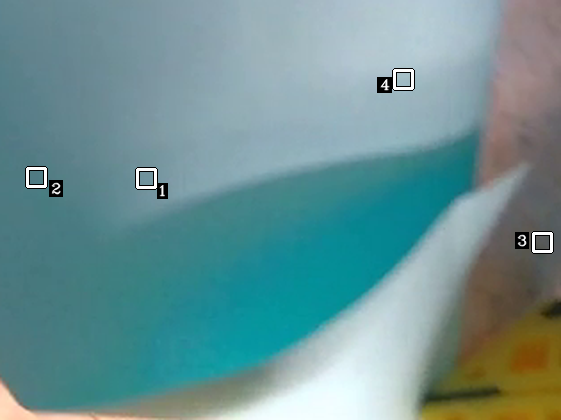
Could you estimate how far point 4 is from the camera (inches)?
4.7 inches
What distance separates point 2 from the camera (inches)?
3.6 inches
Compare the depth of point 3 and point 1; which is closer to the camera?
point 1
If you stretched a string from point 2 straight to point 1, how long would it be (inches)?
0.6 inches
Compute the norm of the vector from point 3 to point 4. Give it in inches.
2.9 inches
